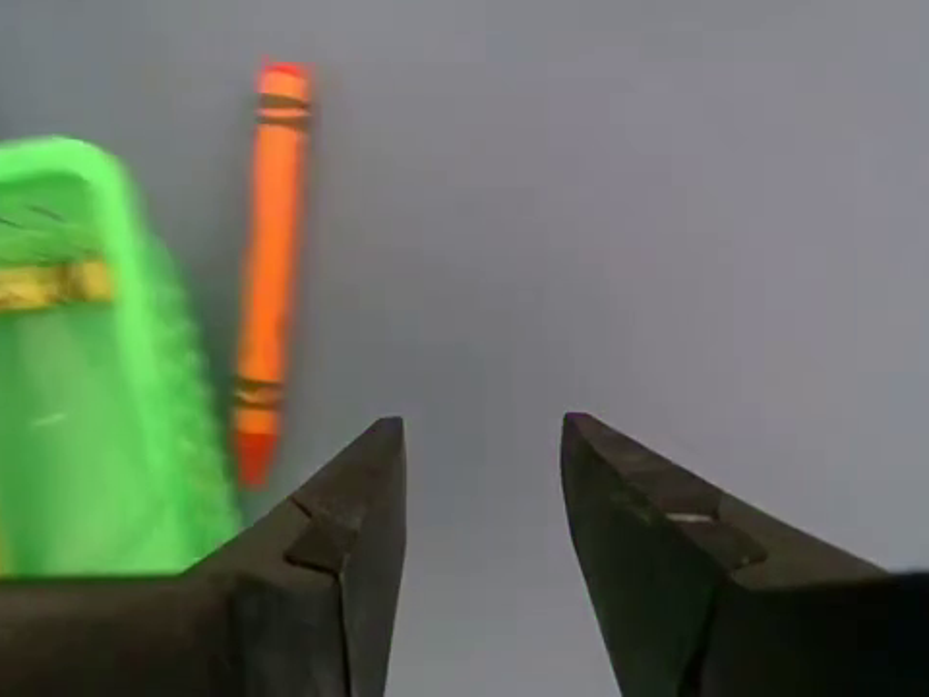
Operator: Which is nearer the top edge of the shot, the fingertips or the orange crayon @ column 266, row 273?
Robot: The orange crayon @ column 266, row 273
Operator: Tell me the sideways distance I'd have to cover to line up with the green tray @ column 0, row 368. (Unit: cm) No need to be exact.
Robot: left 11
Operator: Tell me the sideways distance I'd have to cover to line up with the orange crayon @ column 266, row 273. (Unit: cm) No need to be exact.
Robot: left 4
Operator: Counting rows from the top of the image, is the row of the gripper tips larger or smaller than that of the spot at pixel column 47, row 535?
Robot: Smaller
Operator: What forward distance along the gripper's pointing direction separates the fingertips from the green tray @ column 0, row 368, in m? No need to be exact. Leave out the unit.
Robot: 0.03
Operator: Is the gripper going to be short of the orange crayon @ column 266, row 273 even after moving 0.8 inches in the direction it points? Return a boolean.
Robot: True
